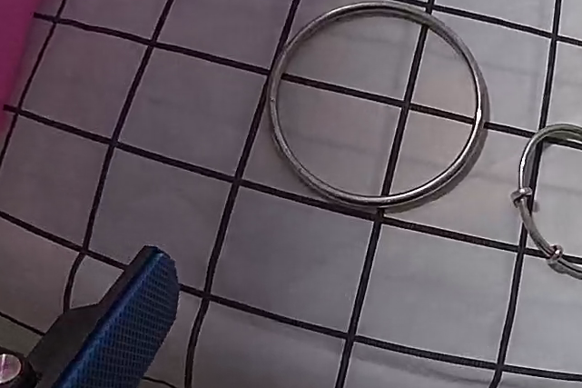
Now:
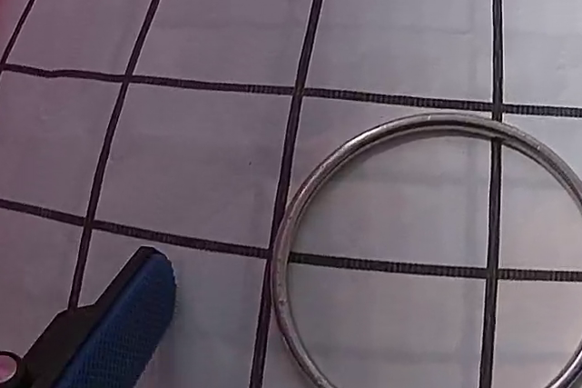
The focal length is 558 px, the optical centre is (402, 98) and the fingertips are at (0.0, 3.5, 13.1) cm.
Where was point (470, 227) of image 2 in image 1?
[397, 74]
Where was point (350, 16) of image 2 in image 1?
out of view
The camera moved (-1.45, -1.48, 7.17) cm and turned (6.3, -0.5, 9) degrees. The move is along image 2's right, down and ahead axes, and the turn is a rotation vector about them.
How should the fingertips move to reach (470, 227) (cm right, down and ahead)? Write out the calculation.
In image 1: (397, 74)
Lens distortion: small
With the camera's turn undone = (397, 74) rotated by (-6.3, 0.5, -9) degrees = (403, 136)
Parallax in y = 136 − 227 = -91 px
Pixels from centre = 136 − 98 = 38 px
Depth = (focal length × move down − pixels from centre × move ahead) / parallax = (558 × (-1.48) − 38 × 7.17) / (-91) = (-825.84 − 272.46) / (-91) = -1098.3 / (-91) = 12.1 cm
Right of the camera = (x − centre x) × depth / focal length = (470 − 402) × 12.1 / 558 = 1.5 cm
Down from the camera = (y − centre y) × depth / focal length = (227 − 98) × 12.1 / 558 = 2.8 cm
From the fingertips = (right, down, depth) − fingertips = (1.5, 2.8, 12.1) − (0.0, 3.5, 13.1) = (1.5, -0.7, -1.0) cm
Between the fingers? yes
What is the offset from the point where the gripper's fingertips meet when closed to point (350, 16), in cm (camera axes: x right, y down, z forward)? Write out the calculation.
In image 1: out of view, so can't triangulate
Depth by eye ≈ 14.2 cm
Right of the camera = (x − centre x) × depth / focal length = (350 − 402) × 14.2 / 558 = -1.3 cm
Down from the camera = (y − centre y) × depth / focal length = (16 − 98) × 14.2 / 558 = -2.1 cm
From the fingertips = (right, down, depth) − fingertips = (-1.3, -2.1, 14.2) − (0.0, 3.5, 13.1) = (-1.3, -5.6, 1.1) cm
Between the fingers? no
